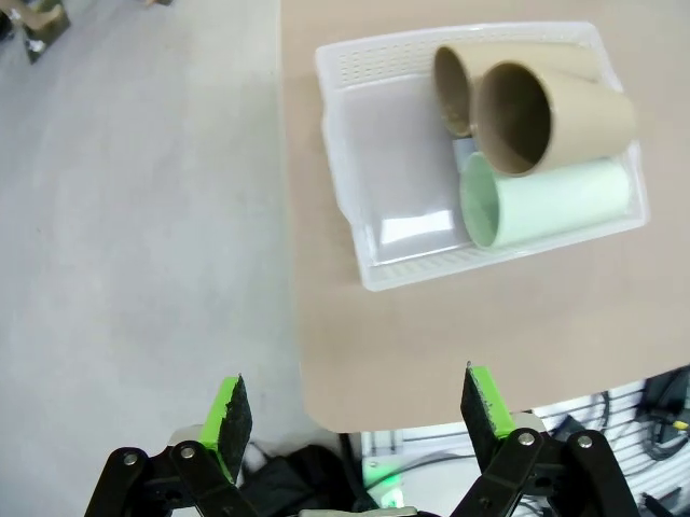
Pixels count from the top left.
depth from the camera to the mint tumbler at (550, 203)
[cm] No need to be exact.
I'd estimate 29 cm.
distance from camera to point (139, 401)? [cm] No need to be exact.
That's 130 cm.
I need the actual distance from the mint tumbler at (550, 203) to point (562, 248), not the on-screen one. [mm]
They're about 113 mm apart.
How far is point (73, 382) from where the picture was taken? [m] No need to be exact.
About 1.30 m.
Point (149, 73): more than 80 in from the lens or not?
No
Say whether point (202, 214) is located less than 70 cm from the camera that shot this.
No
